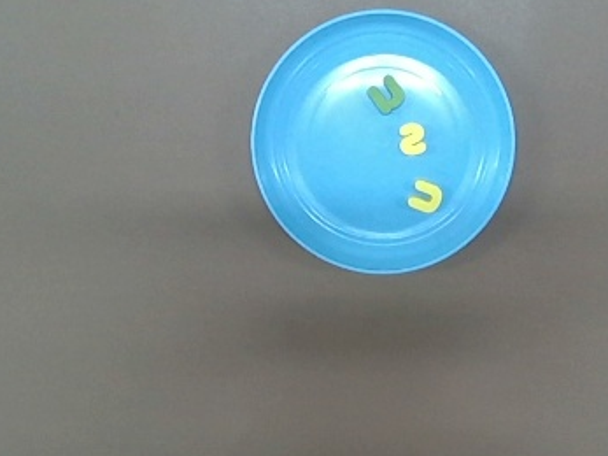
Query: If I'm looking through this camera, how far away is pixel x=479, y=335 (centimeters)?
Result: I'd estimate 55.1 centimeters.
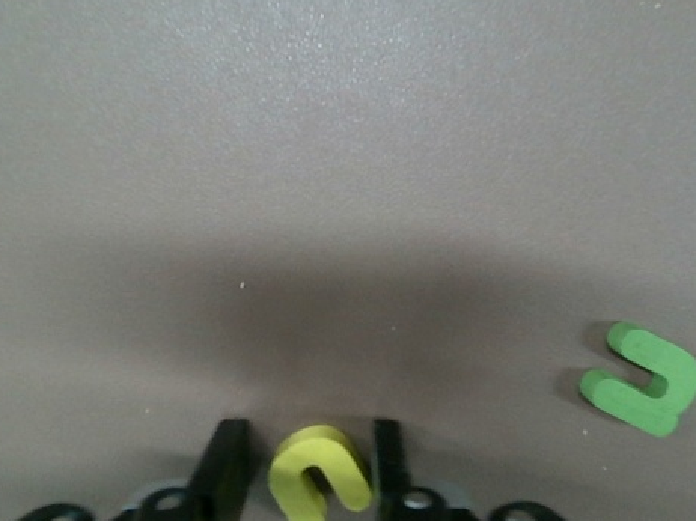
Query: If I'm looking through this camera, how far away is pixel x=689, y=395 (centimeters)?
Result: I'd estimate 14.7 centimeters.
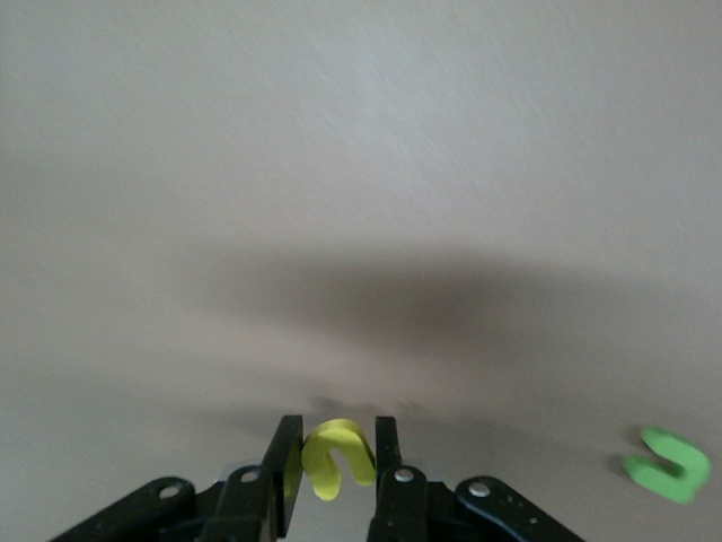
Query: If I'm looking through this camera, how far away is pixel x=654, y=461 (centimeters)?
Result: I'd estimate 17.3 centimeters.
